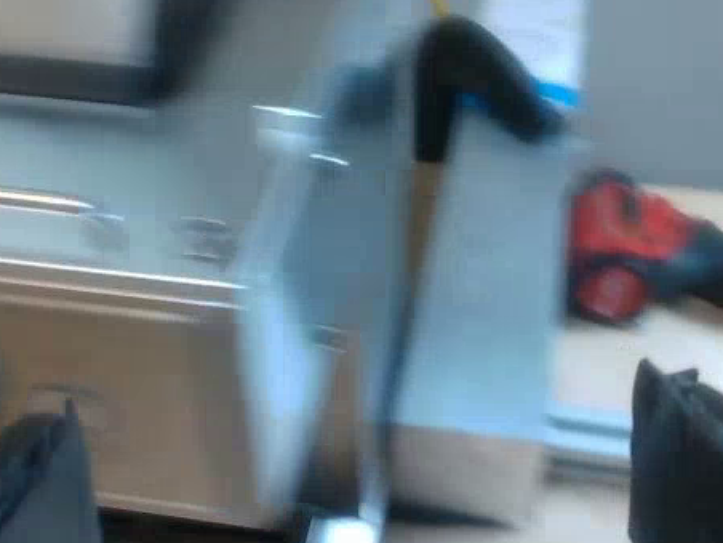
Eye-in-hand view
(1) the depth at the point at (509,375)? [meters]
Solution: approximately 0.508 meters
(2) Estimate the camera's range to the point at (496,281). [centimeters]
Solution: approximately 55.9 centimeters
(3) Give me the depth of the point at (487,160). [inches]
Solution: approximately 25.2 inches
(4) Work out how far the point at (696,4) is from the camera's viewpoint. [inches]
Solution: approximately 36.8 inches
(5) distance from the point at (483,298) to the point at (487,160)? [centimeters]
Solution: approximately 12.8 centimeters
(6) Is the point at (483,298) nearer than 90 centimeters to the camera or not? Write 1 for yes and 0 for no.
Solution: 1
